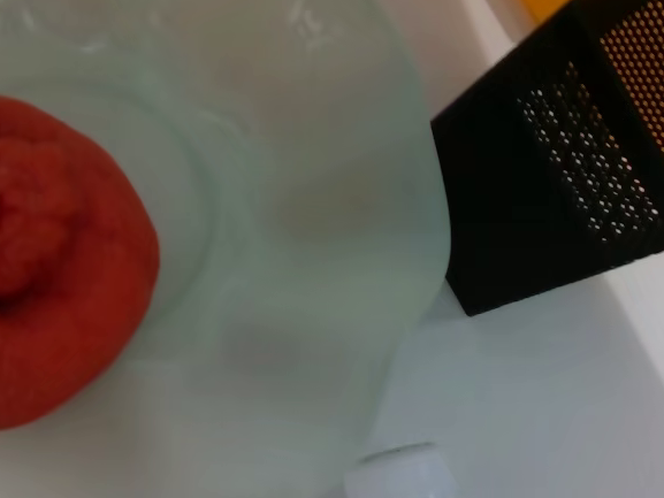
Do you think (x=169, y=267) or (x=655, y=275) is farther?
(x=655, y=275)

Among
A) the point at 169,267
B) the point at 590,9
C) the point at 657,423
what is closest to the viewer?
the point at 590,9

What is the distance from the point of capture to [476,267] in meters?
0.269

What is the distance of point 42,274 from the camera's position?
16.1 centimetres

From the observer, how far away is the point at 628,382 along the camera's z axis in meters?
0.308

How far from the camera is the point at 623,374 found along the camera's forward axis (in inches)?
12.14

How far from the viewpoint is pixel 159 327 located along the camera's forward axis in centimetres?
23.8

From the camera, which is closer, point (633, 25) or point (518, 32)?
point (633, 25)

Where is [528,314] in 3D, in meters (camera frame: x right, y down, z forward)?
(0.083, 0.028, 0.299)

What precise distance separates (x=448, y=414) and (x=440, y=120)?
0.368 feet

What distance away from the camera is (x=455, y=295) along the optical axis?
0.288 metres

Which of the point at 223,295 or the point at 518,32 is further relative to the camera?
the point at 518,32

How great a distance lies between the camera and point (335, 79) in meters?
0.252

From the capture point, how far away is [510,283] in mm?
258

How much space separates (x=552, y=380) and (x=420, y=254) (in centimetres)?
10.3

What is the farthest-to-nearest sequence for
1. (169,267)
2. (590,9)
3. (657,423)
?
1. (657,423)
2. (169,267)
3. (590,9)

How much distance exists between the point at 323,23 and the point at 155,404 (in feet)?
0.468

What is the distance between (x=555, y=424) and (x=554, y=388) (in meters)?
0.015

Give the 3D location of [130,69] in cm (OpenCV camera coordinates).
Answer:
(-7.4, -6.6, 25.9)

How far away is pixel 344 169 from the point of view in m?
0.251

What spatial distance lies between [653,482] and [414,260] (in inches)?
6.17

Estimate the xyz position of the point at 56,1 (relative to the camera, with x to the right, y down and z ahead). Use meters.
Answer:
(-0.099, -0.089, 0.253)

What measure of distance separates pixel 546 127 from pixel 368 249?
0.226ft
